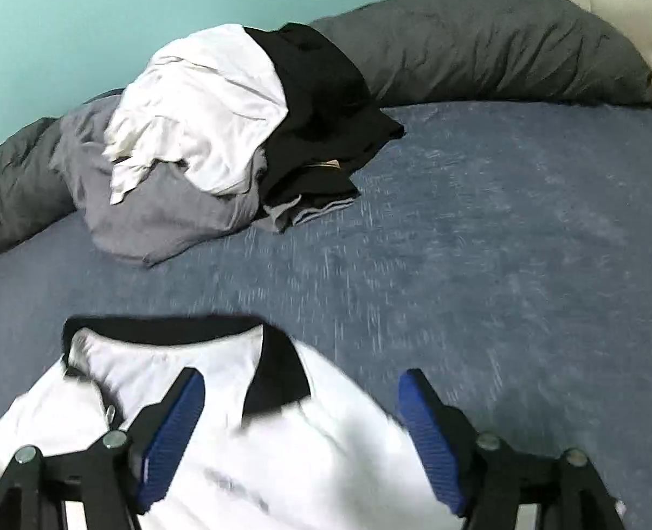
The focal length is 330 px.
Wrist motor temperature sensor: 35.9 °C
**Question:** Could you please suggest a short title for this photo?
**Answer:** Robot Gripper Sorting Laundry

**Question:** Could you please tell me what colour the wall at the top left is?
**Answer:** Pale teal green

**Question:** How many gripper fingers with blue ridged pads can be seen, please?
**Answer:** There are two gripper fingers with blue ridged pads.

**Question:** Is the point at <492, 50> nearer to the camera than the shirt at <302, 485>, or the other way round?
**Answer:** The shirt

**Question:** Which of these is closer to the viewer: the point at <66, 459> or the point at <510, 244>?
**Answer:** The point at <66, 459>

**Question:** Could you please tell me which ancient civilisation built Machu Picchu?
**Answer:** The Inca

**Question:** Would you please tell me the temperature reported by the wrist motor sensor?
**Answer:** The wrist motor sensor reports 35.9 °C.

